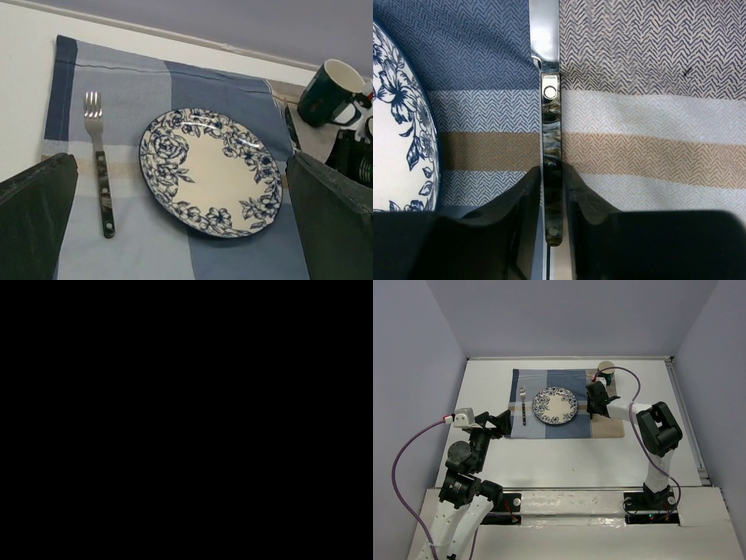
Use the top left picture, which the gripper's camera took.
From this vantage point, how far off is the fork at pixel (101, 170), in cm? 48.6 cm
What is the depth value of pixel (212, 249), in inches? 18.8 in
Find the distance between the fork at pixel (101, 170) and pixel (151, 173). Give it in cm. 6.4 cm
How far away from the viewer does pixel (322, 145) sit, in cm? 67.4 cm
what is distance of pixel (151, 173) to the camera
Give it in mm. 504 mm
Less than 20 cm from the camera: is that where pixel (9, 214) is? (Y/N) Y
